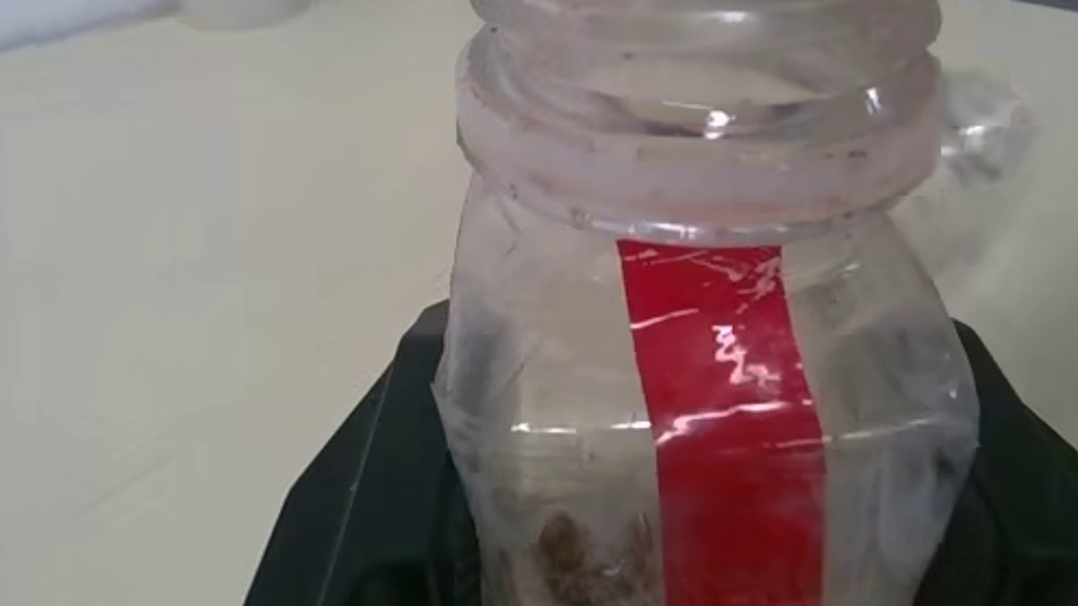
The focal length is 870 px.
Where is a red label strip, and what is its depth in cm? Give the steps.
Location: (731, 409)
Edges: (661, 496), (825, 478)
Apparent span = √((825 − 661)² + (496 − 478)²) = 165 px
Actual span ≈ 1.1 cm
Distance = focal length × actual span ÷ apparent span = 870 × 1.1 ÷ 165 = 5.8 cm
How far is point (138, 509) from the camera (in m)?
0.247
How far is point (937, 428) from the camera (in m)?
0.062
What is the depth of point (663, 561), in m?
0.062
